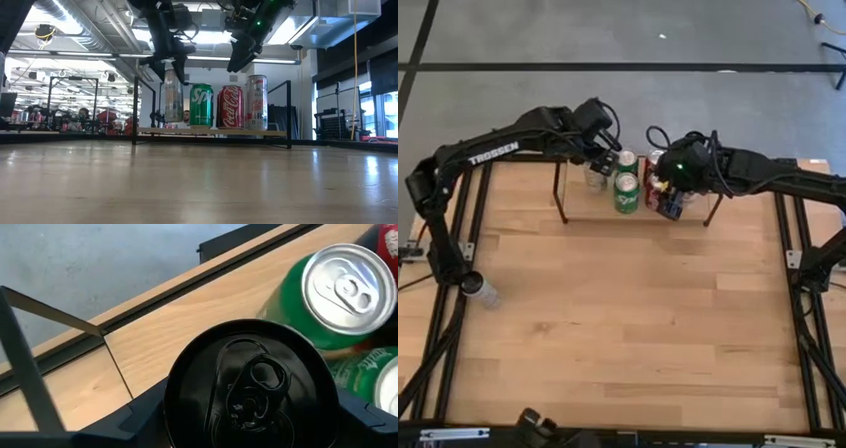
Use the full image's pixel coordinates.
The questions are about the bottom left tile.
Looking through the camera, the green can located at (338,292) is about 5.2 in away.
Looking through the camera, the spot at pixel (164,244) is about 47.4 in away.
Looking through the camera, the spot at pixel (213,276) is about 10.8 in away.
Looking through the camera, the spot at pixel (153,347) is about 9.9 in away.
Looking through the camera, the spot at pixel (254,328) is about 3.1 in away.
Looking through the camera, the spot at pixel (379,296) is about 5.2 in away.
